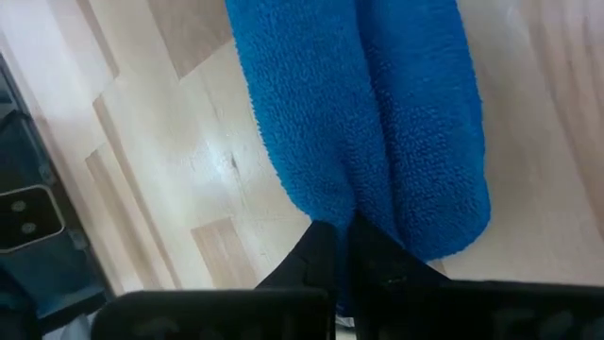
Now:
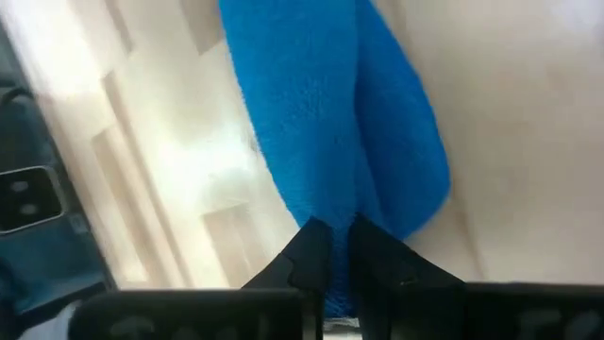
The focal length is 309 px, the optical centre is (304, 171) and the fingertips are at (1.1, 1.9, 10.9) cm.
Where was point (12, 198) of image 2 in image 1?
[13, 218]
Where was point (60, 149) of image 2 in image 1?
[58, 168]
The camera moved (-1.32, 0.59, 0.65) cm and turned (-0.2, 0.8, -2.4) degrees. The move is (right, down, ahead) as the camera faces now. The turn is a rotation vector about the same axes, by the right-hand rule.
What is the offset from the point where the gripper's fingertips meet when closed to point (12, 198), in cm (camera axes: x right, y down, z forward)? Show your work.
In image 1: (13, 218)
Lens distortion: small
Without the rotation = (13, 218) rotated by (0.2, -0.8, 2.4) degrees = (3, 205)
Disparity in x = 3 - 12 = -9 px, too small to triangulate
Estimated depth ≈ 22.0 cm
Right of the camera ≈ -21.1 cm
Down from the camera ≈ 2.0 cm
Offset = (right, down, depth) - fingertips = (-21.1, 2.0, 22.0) - (1.1, 1.9, 10.9) = (-22.2, 0.1, 11.1) cm
Would closing now pinch that exact spot? no
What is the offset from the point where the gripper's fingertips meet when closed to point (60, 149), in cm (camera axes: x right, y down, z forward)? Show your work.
In image 1: (58, 168)
Lens distortion: small
Without the rotation = (58, 168) rotated by (0.2, -0.8, 2.4) degrees = (51, 156)
Disparity in x = 51 - 60 = -9 px, too small to triangulate
Estimated depth ≈ 24.5 cm
Right of the camera ≈ -19.6 cm
Down from the camera ≈ -1.8 cm
Offset = (right, down, depth) - fingertips = (-19.6, -1.8, 24.5) - (1.1, 1.9, 10.9) = (-20.7, -3.7, 13.6) cm
Would closing now pinch that exact spot? no
